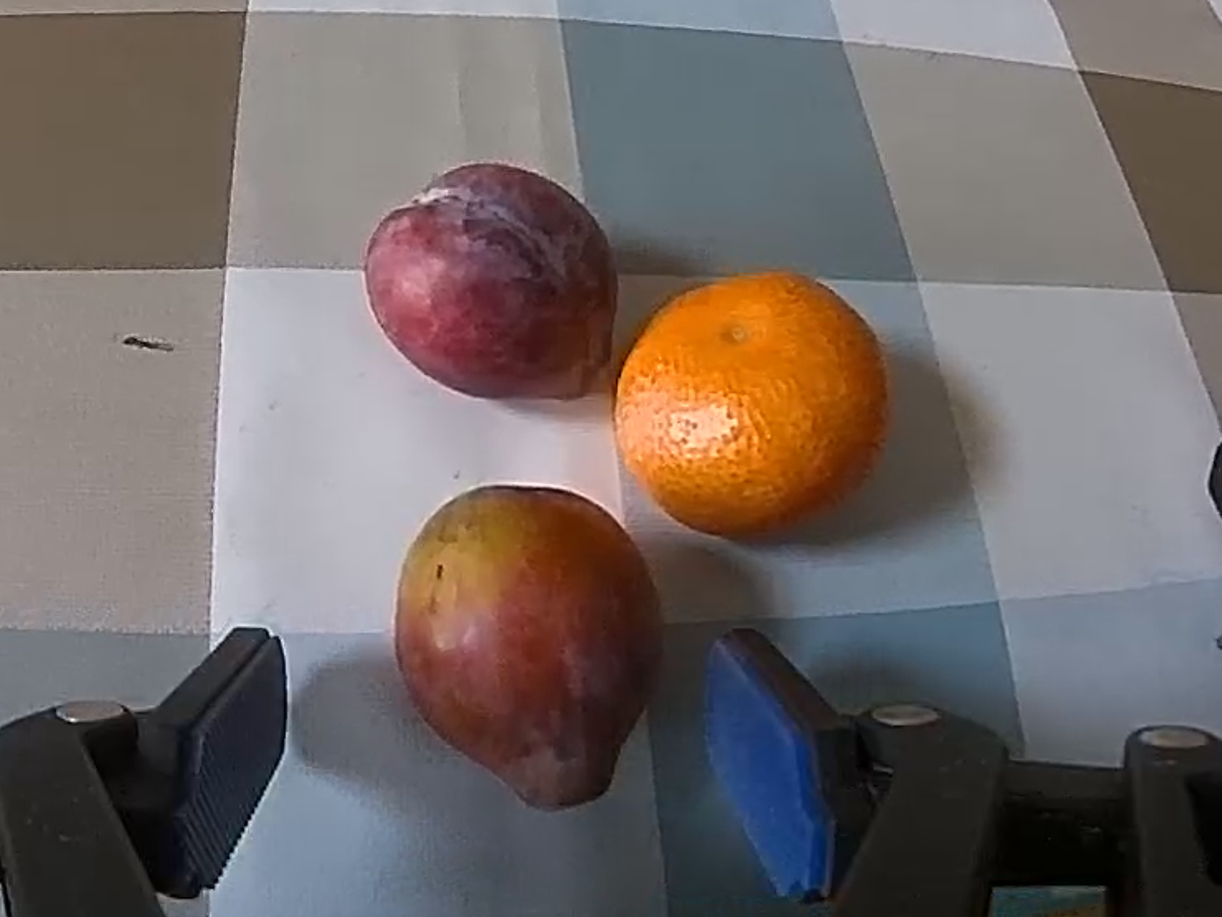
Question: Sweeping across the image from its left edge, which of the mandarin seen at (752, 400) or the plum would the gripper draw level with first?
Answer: the plum

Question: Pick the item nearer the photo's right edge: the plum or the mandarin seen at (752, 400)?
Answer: the mandarin

